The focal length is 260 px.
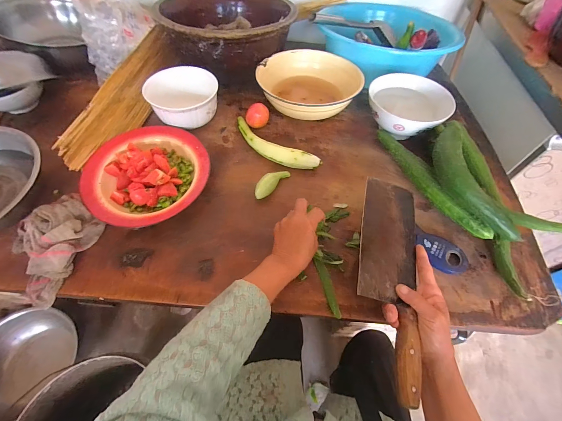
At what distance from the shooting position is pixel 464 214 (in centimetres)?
45.8

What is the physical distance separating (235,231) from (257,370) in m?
0.260

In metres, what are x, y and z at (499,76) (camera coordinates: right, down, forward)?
(0.622, -0.383, 0.753)

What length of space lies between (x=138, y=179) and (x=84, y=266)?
0.571ft

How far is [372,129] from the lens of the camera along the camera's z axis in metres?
0.622

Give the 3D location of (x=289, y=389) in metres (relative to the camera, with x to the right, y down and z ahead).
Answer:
(0.016, 0.327, 0.484)

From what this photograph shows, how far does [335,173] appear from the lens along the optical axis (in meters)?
0.553

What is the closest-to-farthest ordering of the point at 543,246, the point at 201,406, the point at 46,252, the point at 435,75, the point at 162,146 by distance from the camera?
the point at 201,406
the point at 46,252
the point at 162,146
the point at 435,75
the point at 543,246

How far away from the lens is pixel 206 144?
1.900ft

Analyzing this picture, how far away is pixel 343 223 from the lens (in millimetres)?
503

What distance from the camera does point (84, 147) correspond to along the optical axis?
19.95 inches

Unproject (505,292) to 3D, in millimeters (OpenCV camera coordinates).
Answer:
(369, 135, 435)

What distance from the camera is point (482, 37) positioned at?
0.785 meters

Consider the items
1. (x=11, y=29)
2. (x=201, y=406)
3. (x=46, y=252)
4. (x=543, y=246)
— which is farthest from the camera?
(x=543, y=246)

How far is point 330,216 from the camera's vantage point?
502 mm

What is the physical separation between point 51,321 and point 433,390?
1.133 metres

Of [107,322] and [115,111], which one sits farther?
[107,322]

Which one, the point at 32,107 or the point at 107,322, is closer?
the point at 32,107

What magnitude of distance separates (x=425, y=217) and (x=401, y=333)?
0.250m

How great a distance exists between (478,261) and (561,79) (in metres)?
0.401

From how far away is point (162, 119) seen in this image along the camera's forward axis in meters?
0.551

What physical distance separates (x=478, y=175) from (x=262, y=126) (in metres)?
0.451

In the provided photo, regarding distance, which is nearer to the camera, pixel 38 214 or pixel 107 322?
pixel 38 214
